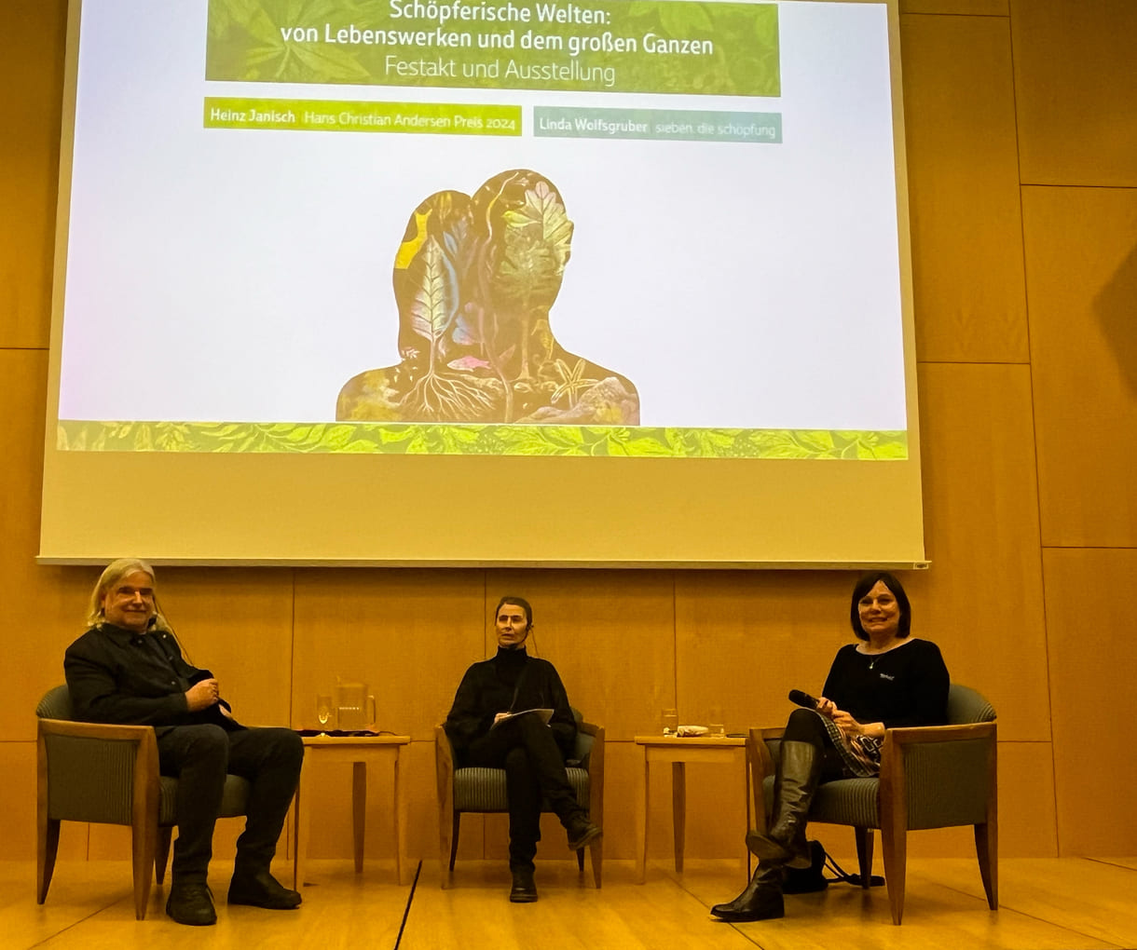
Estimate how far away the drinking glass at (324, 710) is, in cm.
418.0
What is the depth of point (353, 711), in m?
4.207
